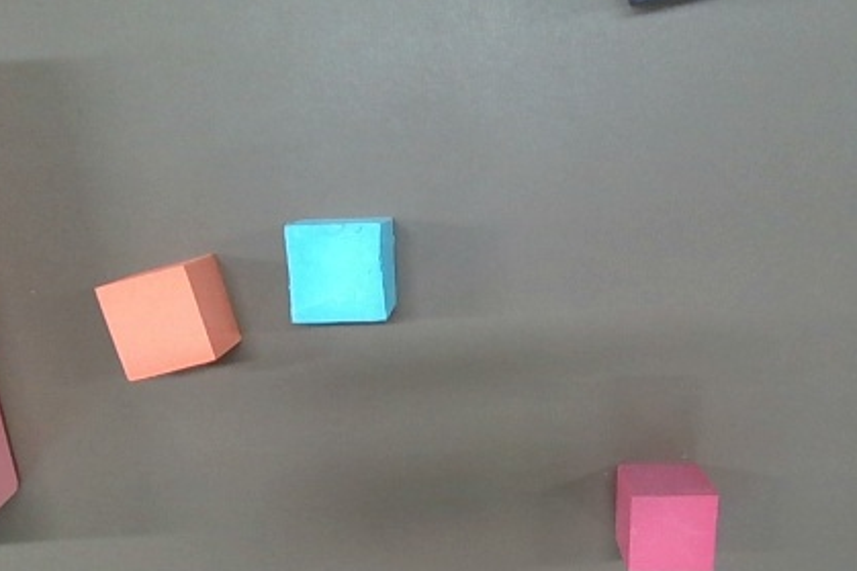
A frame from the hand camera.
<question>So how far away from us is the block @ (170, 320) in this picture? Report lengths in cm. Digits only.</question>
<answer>49.1</answer>
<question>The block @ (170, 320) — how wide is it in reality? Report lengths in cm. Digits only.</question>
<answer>7.8</answer>
